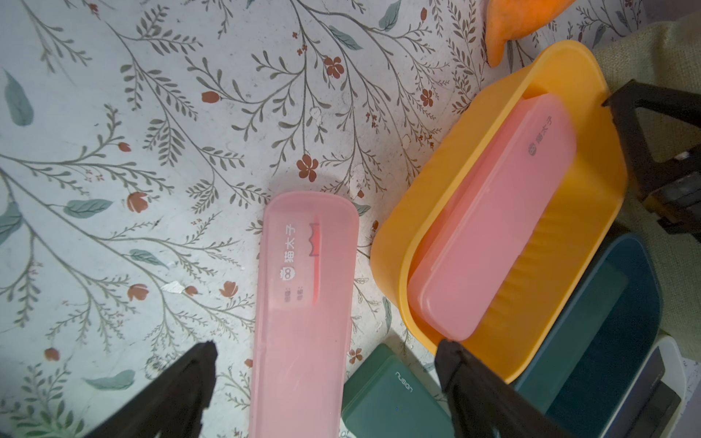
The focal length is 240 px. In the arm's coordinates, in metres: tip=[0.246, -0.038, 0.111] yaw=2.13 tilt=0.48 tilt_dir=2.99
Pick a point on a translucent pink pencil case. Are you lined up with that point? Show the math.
Translucent pink pencil case: pixel (303, 303)
Spot straight below the gripper: (294, 277)
Offset right in the picture ~ 0.006 m
Offset up in the picture ~ -0.019 m
Picture right, in the arm's axes = (cos(yaw), sin(yaw)) = (cos(2.13), sin(2.13)) = (-0.531, 0.848)
Picture up, in the arm's axes = (-sin(yaw), cos(yaw)) = (-0.848, -0.531)
Move = offset right * picture right + offset up * picture up = 0.006 * (-0.531, 0.848) + (-0.019) * (-0.848, -0.531) = (0.013, 0.015) m
Target = tip + move = (0.246, -0.038) + (0.013, 0.015) = (0.259, -0.023) m
Distance to move = sqrt(0.013**2 + 0.015**2) = 0.01985 m
Lined up (within 0.02 m)? 0.01985 < 0.02, so yes
